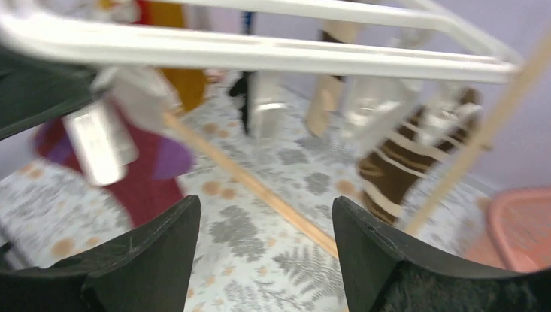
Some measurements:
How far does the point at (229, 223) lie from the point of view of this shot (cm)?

63.7

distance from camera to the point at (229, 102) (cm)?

86.3

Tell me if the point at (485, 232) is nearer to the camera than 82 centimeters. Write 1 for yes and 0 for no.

1

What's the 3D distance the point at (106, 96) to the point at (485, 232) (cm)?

52.5

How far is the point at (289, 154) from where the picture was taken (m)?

0.752

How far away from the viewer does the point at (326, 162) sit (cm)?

73.8

